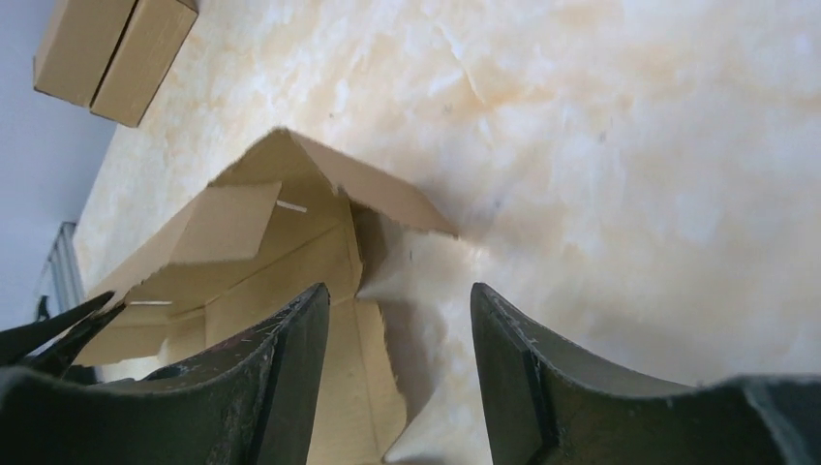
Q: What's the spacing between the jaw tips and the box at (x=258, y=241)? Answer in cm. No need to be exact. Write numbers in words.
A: Seven centimetres
